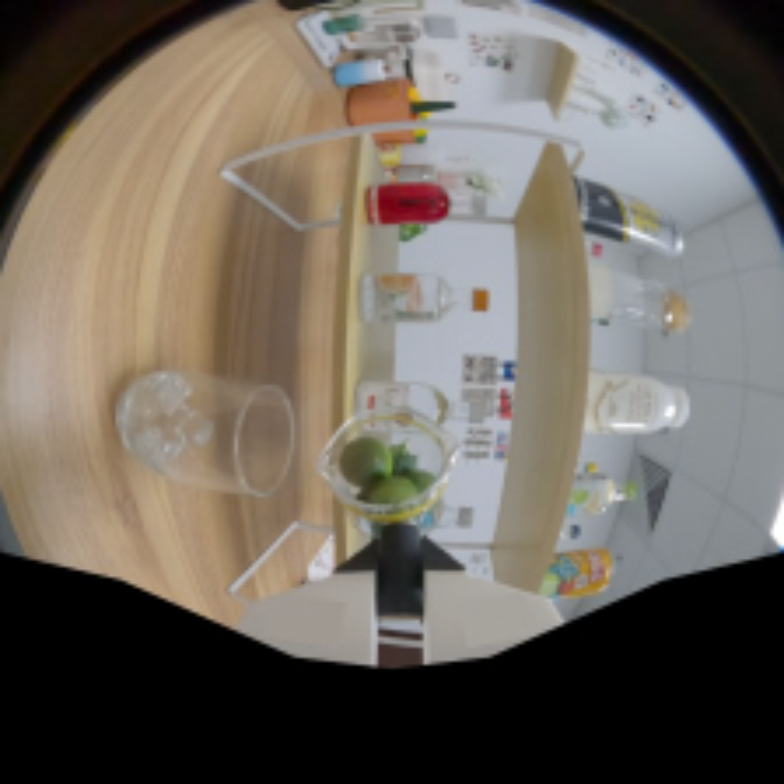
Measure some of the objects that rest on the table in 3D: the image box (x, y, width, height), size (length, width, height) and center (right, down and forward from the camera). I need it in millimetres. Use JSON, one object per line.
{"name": "clear drinking glass", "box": [116, 371, 178, 126], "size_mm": [64, 63, 135], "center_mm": [-134, 23, 162]}

